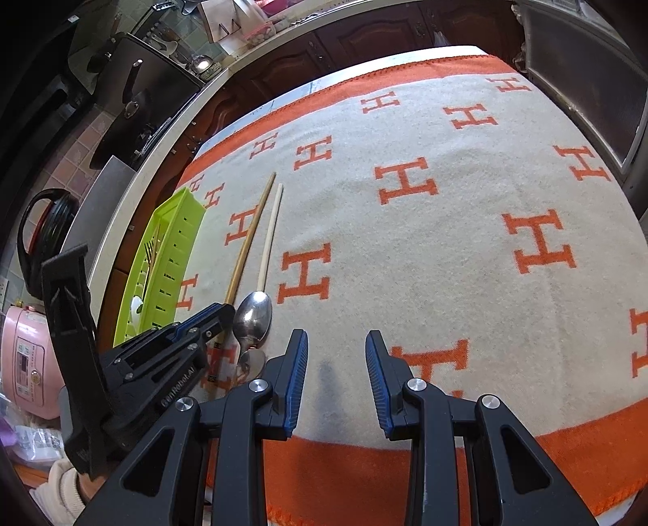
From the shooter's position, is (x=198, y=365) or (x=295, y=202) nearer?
(x=198, y=365)

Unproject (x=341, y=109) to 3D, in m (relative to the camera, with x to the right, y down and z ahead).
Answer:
(0.008, -0.221, 0.273)

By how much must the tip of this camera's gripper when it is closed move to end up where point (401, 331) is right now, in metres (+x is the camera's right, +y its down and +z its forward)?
(0.039, -0.004, 0.014)

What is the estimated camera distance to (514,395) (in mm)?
98

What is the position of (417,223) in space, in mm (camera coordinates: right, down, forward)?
(59, -39, 166)

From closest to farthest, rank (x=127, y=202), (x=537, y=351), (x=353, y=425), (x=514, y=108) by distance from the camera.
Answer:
(x=537, y=351)
(x=353, y=425)
(x=514, y=108)
(x=127, y=202)

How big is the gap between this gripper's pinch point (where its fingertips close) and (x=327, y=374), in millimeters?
36

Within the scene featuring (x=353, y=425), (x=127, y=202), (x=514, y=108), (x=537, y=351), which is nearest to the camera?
(x=537, y=351)

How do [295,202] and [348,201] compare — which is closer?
[348,201]

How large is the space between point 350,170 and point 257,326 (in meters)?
0.16

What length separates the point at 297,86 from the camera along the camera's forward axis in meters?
0.74

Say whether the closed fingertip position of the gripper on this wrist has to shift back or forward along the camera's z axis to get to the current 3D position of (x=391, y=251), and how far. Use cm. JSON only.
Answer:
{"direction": "forward", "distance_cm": 3.7}

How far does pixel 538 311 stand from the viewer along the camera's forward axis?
0.11 metres

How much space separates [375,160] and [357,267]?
10.8 centimetres

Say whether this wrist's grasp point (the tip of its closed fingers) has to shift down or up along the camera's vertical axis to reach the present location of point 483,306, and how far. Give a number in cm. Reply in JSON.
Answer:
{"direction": "up", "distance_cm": 2.0}

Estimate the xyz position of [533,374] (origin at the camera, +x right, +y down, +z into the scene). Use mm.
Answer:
(111, 54, 97)

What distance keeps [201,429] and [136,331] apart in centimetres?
29.5

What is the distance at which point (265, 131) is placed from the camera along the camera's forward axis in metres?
0.34

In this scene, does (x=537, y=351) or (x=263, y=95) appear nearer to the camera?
(x=537, y=351)

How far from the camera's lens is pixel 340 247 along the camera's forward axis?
186 mm

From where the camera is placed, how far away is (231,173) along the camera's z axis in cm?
32.9

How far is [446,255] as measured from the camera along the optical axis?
0.487 ft

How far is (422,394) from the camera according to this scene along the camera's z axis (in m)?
0.07

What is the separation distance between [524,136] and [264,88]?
0.97 meters

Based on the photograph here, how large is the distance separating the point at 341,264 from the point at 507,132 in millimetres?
198

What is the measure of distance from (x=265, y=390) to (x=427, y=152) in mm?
211

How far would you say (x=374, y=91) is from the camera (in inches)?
10.39
